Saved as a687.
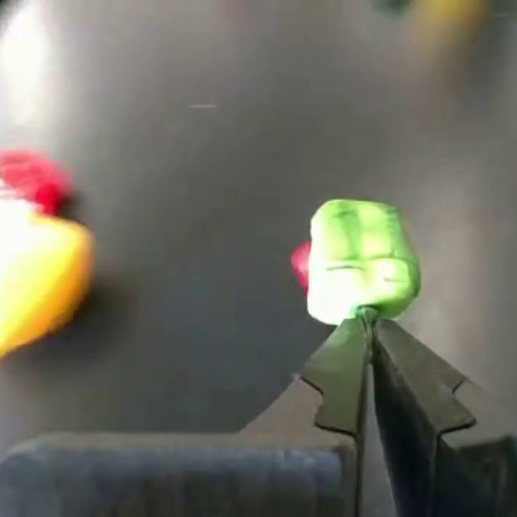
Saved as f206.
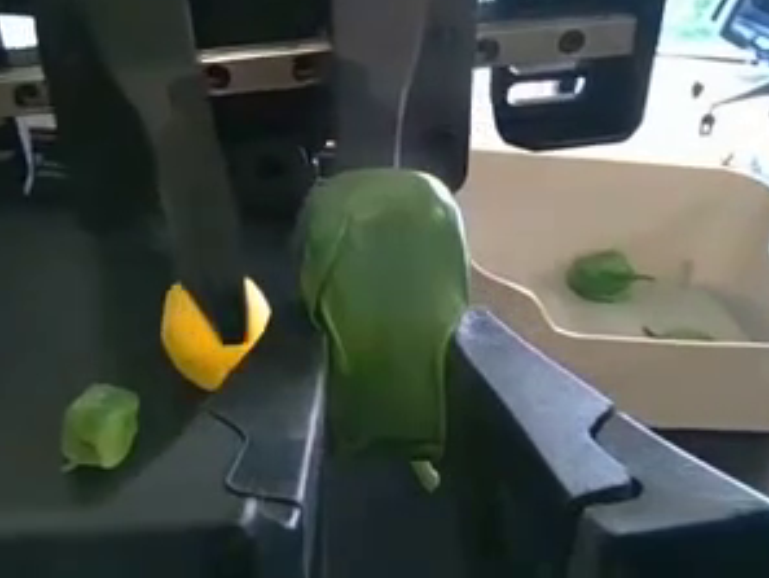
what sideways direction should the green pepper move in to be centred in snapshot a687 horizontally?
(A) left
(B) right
(A)
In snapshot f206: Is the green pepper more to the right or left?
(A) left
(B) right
(A)
